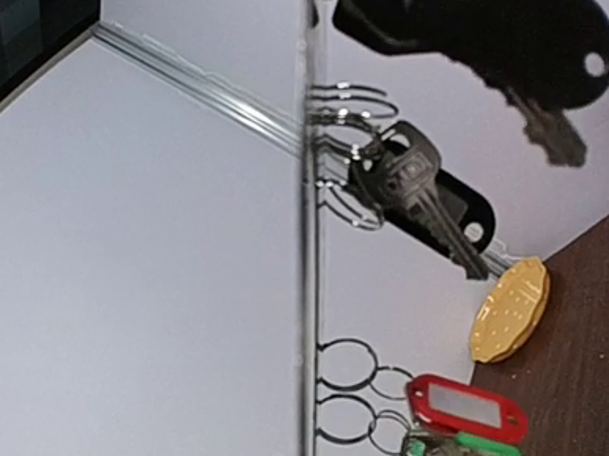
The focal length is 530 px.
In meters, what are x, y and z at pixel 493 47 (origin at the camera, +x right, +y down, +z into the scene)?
(0.032, -0.030, 0.082)

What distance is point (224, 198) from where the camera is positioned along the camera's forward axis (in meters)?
0.88

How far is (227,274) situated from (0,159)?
43.0 cm

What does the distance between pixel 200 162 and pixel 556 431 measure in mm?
689

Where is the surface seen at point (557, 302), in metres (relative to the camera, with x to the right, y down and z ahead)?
(0.370, 0.109, 0.710)

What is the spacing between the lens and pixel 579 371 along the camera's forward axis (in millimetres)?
569

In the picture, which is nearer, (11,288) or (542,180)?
(11,288)

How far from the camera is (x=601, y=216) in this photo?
767 millimetres

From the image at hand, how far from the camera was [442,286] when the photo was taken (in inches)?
36.29

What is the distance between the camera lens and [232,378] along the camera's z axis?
0.74 m

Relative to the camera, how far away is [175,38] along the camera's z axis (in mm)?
905

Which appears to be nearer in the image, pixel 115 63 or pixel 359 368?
pixel 359 368

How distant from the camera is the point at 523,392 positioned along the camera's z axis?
66.2 cm

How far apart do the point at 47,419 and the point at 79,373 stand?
0.08m

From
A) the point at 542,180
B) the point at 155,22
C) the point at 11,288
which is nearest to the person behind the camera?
the point at 11,288

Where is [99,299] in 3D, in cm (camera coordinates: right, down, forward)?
(-29.8, 10.4, 73.0)

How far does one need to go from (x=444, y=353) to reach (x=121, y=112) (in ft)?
2.31

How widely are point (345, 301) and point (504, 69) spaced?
0.78 m

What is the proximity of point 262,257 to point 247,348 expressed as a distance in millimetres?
154

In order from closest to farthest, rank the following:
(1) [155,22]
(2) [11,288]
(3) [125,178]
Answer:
(2) [11,288] < (3) [125,178] < (1) [155,22]

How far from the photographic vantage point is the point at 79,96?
2.904ft

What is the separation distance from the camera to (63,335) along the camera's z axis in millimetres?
688

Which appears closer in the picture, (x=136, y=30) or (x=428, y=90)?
(x=428, y=90)
